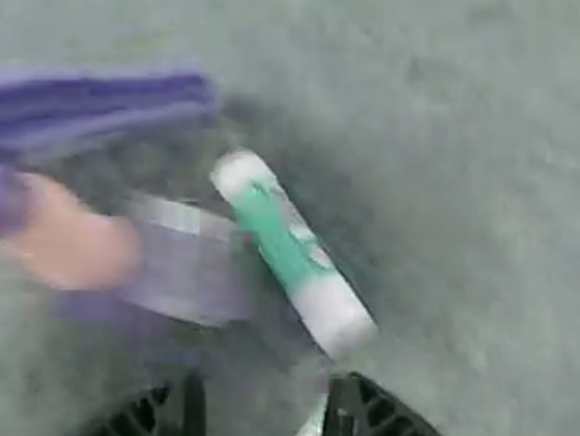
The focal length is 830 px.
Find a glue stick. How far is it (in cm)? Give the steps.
Position in the image: (294, 252)
Edges: (267, 266), (315, 234)
Apparent span = √((315 − 267)² + (266 − 234)²) = 58 px
Real span ≈ 2.1 cm
Depth = focal length × real span ÷ apparent span = 830 × 2.1 ÷ 58 = 30.1 cm
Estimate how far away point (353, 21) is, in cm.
37.1
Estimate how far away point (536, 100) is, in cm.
33.5
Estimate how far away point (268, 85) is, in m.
0.36
